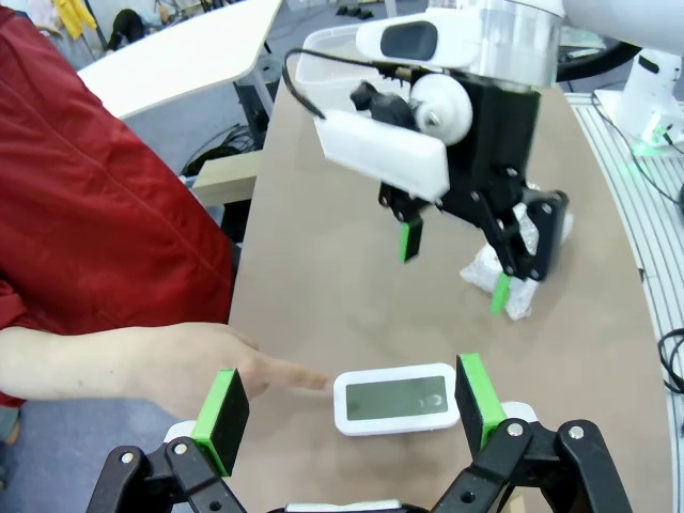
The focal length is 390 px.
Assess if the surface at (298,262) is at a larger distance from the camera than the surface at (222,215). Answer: No
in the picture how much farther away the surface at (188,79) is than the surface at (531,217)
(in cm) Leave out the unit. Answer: 68.2
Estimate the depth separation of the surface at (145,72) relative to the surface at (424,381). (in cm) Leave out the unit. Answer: 64.8
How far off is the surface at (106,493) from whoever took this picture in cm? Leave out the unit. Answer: 7.2
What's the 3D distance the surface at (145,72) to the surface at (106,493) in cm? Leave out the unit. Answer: 133.6
